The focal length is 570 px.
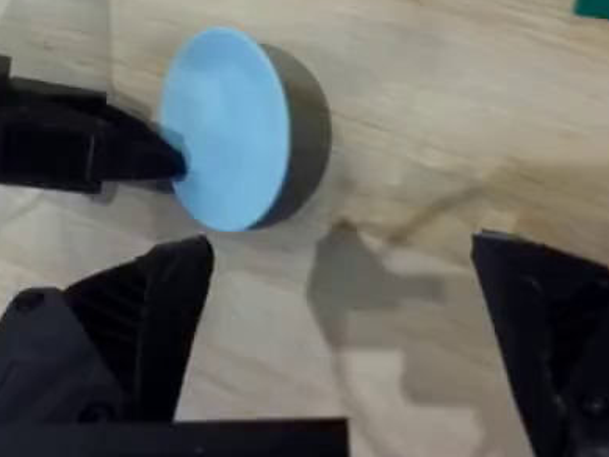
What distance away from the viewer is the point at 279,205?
34.7 centimetres

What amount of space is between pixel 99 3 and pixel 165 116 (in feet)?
0.324

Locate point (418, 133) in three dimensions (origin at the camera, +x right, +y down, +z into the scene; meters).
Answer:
(0.066, -0.054, 0.323)

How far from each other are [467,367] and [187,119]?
0.218 m

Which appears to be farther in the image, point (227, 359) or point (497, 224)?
point (227, 359)

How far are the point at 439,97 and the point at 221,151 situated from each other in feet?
0.424

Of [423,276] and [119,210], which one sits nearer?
[423,276]

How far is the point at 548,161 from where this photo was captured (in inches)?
11.92

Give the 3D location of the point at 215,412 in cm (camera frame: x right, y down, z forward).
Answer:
(-5.4, 11.2, 35.8)

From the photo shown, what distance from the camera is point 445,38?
0.320 m

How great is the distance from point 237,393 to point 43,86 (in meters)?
0.214

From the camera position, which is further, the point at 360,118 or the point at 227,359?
the point at 227,359

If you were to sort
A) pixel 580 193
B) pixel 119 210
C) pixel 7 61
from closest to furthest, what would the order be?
pixel 580 193 → pixel 7 61 → pixel 119 210

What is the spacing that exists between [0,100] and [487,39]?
0.832 ft

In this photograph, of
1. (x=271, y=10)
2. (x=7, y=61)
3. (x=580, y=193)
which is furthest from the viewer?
(x=271, y=10)

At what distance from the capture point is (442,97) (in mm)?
320

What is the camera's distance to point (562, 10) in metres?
0.301

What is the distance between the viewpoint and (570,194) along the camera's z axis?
0.299m

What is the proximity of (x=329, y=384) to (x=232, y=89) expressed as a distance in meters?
0.178

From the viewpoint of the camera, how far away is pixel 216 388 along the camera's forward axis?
357mm

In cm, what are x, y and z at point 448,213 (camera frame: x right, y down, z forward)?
(8.1, -0.8, 31.8)

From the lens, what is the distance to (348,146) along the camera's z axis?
1.100 feet

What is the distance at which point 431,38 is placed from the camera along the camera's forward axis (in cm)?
32.2
